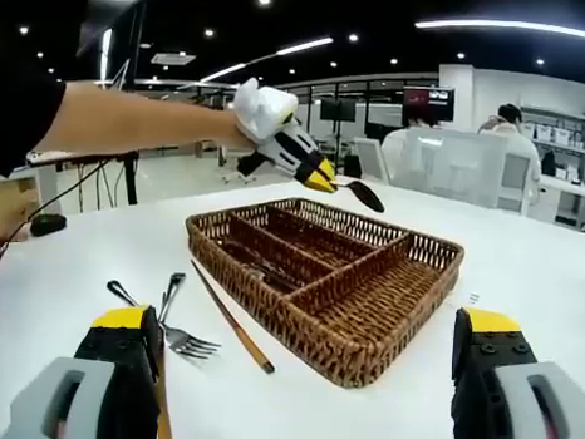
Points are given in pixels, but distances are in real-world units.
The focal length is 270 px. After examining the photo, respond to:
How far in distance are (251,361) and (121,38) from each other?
5.343 metres

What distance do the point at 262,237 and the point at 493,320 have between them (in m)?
0.331

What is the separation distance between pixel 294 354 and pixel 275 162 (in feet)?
0.841

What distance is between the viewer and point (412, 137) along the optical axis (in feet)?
3.245

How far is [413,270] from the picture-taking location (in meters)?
0.355

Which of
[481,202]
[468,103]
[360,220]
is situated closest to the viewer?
[360,220]

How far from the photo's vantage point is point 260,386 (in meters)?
0.194

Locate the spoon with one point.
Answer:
[362,193]

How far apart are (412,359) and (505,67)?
17.285 ft

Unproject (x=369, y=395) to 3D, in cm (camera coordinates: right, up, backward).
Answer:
(6.2, -15.1, -18.0)

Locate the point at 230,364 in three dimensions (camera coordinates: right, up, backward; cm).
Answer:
(-5.8, -13.6, -21.6)

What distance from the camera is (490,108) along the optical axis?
337.4cm

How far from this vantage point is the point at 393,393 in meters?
0.178

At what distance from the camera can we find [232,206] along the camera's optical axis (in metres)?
0.645

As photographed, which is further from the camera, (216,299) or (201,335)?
(216,299)

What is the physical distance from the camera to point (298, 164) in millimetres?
382

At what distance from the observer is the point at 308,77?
5351mm

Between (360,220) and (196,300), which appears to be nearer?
(196,300)
